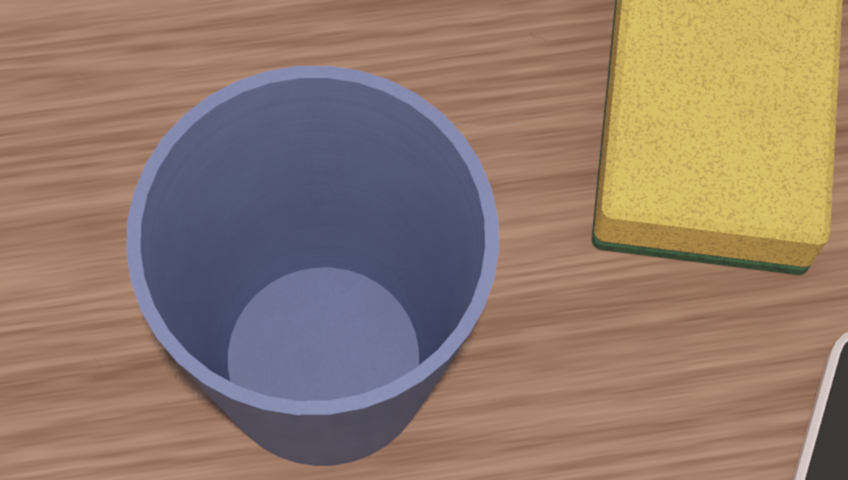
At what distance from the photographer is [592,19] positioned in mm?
531

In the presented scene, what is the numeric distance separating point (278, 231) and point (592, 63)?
4.31 inches

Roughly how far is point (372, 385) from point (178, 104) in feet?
0.322

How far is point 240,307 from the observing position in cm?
49.1

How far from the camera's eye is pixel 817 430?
19.02 inches

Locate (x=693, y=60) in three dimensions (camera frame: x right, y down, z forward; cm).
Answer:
(7.2, -4.8, 49.7)

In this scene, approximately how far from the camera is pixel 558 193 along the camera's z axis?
51.3 cm

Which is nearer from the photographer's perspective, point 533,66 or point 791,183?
point 791,183

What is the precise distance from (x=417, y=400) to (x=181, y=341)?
0.187 ft

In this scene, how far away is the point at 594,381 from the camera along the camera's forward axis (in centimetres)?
49.4

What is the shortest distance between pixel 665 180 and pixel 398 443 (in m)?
0.097

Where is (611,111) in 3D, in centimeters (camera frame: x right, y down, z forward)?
(4.9, -3.4, 49.3)

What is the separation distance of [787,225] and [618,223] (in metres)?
0.043

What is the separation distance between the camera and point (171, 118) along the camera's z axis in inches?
20.36

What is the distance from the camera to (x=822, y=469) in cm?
47.9

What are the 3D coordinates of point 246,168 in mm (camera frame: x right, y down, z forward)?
(-42, -17, 442)

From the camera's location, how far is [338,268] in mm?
499

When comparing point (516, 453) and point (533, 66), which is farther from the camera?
point (533, 66)

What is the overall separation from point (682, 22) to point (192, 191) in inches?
5.88

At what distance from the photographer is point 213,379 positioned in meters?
0.391
